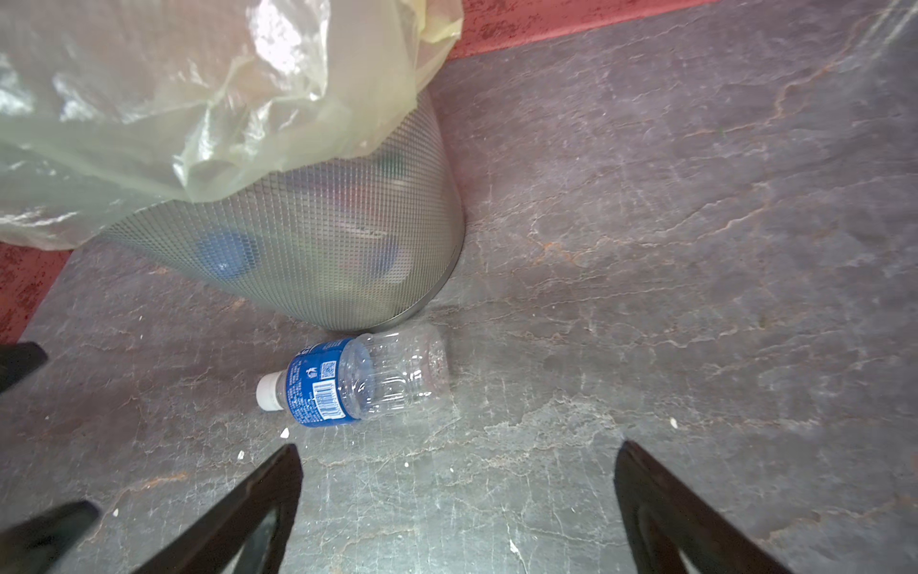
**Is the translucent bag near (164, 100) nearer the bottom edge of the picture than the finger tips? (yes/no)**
No

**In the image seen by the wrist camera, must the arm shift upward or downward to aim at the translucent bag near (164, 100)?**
Up

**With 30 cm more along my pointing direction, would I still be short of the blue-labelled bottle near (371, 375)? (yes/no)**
No

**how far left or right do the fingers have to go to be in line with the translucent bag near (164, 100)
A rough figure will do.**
8 cm to the left

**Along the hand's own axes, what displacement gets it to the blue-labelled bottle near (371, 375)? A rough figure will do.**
6 cm to the left; 8 cm down; 12 cm forward

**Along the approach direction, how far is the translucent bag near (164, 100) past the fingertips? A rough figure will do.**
4 cm

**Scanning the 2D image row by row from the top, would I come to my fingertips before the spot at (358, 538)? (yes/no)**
Yes

